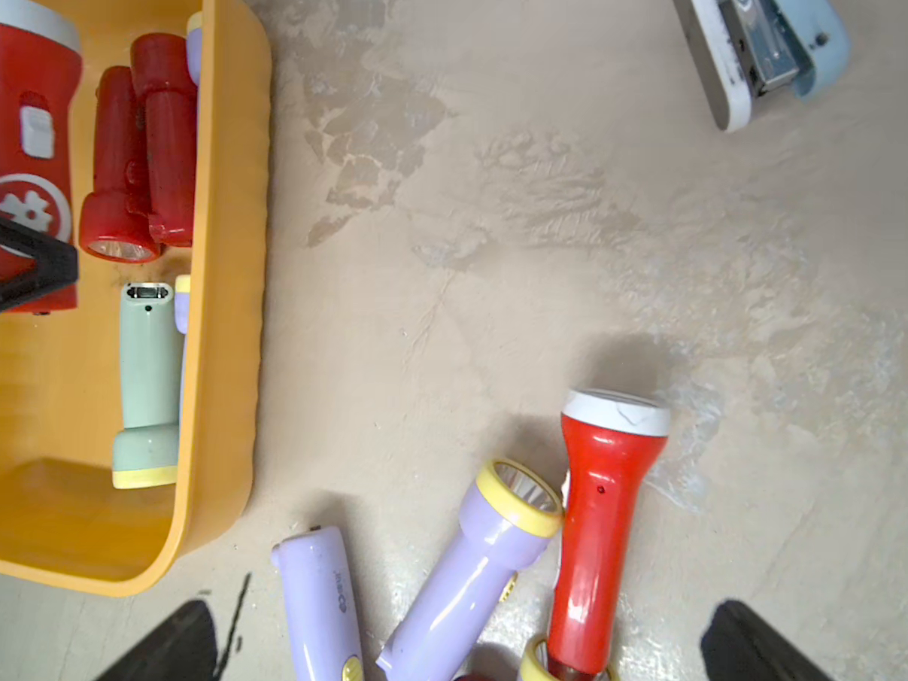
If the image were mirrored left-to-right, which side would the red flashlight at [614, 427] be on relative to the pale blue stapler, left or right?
Right.

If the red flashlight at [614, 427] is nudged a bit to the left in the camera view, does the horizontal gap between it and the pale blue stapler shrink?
No.

